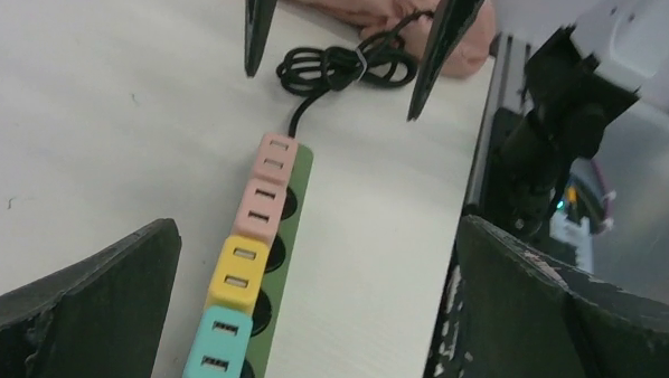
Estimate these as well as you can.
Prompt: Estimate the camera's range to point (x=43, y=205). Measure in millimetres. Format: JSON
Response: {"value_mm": 329}

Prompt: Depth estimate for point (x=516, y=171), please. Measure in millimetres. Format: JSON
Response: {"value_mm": 478}

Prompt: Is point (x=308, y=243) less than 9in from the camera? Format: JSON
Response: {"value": false}

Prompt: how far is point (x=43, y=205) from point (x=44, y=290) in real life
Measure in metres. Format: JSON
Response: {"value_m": 0.280}

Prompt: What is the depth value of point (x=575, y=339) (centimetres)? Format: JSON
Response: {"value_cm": 8.2}

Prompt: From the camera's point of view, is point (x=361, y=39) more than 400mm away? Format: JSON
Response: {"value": true}

